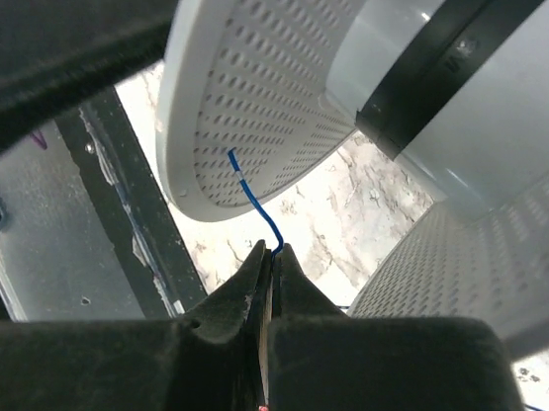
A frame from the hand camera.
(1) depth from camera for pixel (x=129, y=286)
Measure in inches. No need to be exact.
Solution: 19 in.
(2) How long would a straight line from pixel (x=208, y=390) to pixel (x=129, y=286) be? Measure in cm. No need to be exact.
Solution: 47 cm.
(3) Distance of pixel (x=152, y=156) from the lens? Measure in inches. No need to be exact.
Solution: 16 in.
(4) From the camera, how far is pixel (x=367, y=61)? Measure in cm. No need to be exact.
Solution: 10 cm.
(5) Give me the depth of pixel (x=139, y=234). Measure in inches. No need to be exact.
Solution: 17 in.
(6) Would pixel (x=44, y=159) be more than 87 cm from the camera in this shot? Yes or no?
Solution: No.
